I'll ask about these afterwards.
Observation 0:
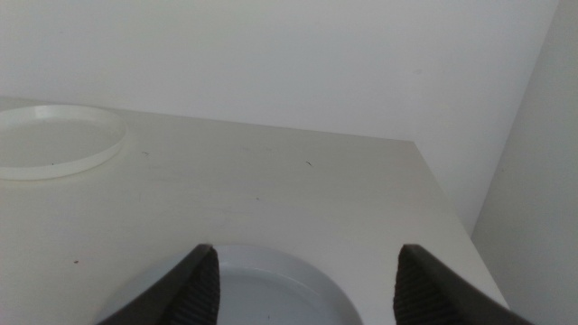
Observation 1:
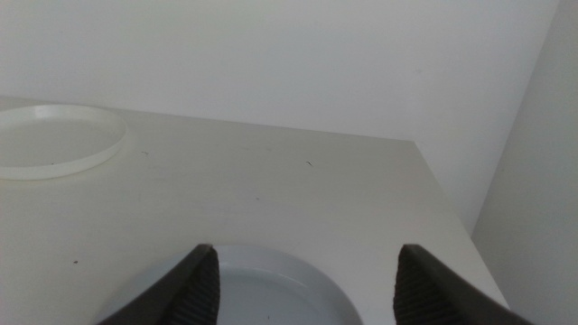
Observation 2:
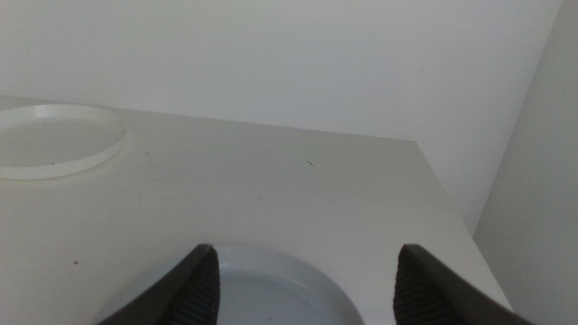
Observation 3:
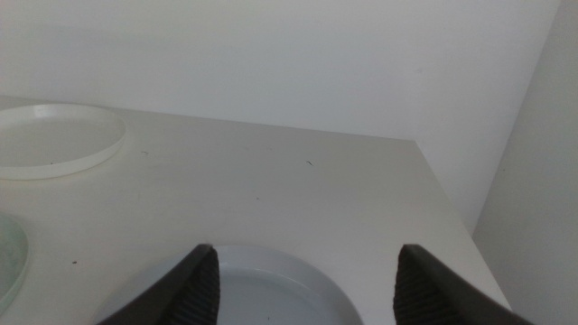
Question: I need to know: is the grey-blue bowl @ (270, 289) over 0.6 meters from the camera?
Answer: No

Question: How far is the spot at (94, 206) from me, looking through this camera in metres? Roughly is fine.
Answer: Around 0.42 meters

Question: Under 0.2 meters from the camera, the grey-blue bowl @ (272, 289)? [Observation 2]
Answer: No

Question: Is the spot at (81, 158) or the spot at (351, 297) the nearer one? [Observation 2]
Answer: The spot at (351, 297)

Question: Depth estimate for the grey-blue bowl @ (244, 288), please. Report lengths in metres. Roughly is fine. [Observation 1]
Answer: Around 0.33 meters

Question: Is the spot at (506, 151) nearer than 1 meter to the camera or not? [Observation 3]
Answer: Yes

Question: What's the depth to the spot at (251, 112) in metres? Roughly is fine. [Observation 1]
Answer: Around 0.64 meters

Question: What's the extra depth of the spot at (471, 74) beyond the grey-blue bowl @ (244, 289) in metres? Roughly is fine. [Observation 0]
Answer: Around 0.28 meters

